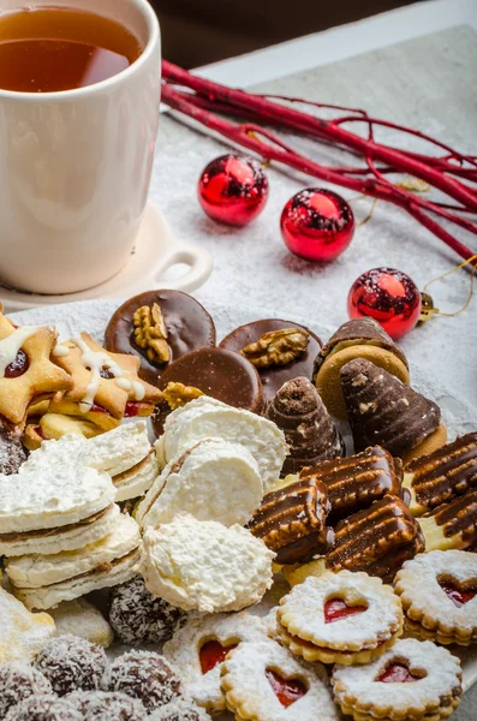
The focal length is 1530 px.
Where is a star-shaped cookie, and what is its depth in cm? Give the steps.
Pixel: (102, 383)
Edges: (55, 358), (151, 411)
Span in the image = sqrt((151 - 55)**2 + (411 - 358)**2) = 110 px
True span ~ 4.0 cm
Distance = focal length * true span / span in the image = 1530 * 4.0 / 110 = 55.6 cm
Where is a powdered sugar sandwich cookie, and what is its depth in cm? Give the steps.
Pixel: (77, 567)
Edges: (13, 591), (141, 544)
Span in the image = sqrt((141 - 13)**2 + (591 - 544)**2) = 136 px
True span ~ 4.4 cm
Distance = focal length * true span / span in the image = 1530 * 4.4 / 136 = 49.5 cm
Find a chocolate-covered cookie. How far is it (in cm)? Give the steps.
Pixel: (212, 381)
Edges: (159, 386), (258, 377)
Span in the image = sqrt((258 - 159)**2 + (386 - 377)**2) = 99 px
True span ~ 3.7 cm
Distance = focal length * true span / span in the image = 1530 * 3.7 / 99 = 57.2 cm
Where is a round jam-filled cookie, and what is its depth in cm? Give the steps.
Pixel: (401, 684)
Edges: (334, 693), (460, 677)
Span in the image = sqrt((460 - 334)**2 + (693 - 677)**2) = 127 px
True span ~ 3.9 cm
Distance = focal length * true span / span in the image = 1530 * 3.9 / 127 = 47.0 cm
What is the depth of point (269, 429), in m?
0.530
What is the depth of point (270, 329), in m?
0.596
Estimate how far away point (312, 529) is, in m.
0.504
